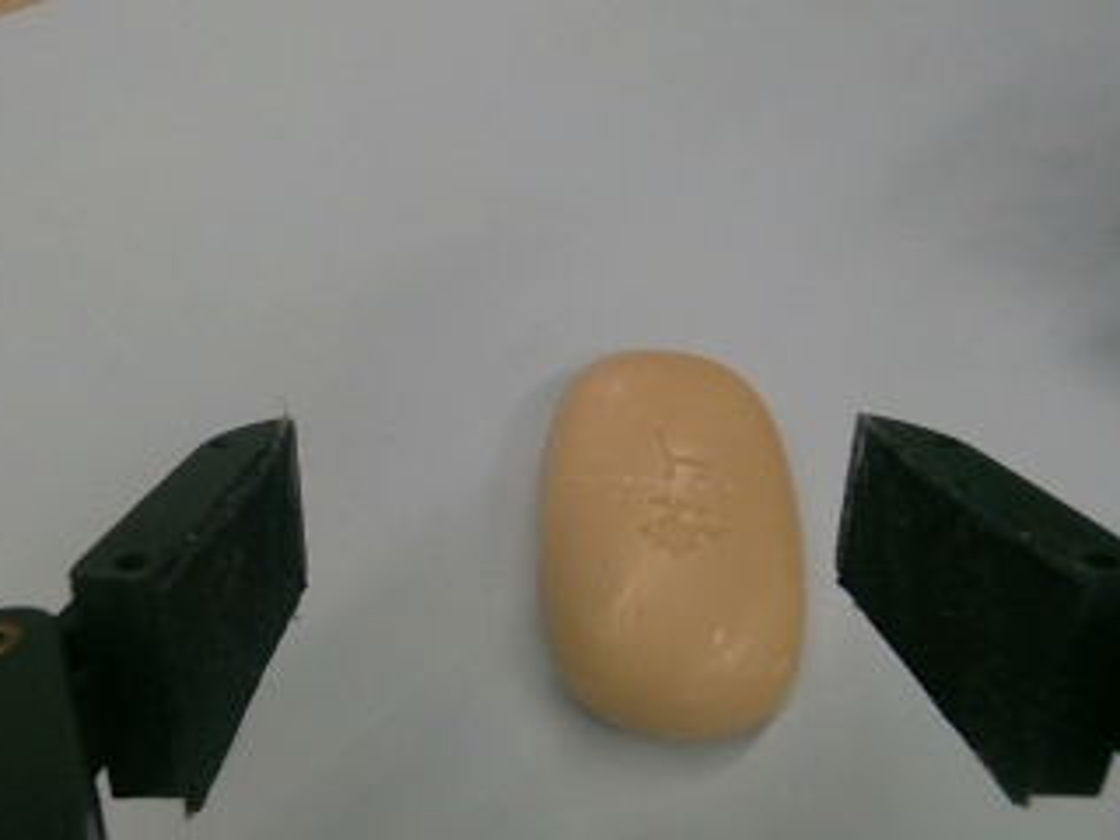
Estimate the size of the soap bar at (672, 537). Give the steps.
Physical size ~ 8.7 cm
Edge pixels: (672, 355), (672, 736)
Size in the image = 736 - 355 = 381 px
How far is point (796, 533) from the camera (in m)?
0.163
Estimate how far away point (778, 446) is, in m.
0.177
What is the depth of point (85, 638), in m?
0.066
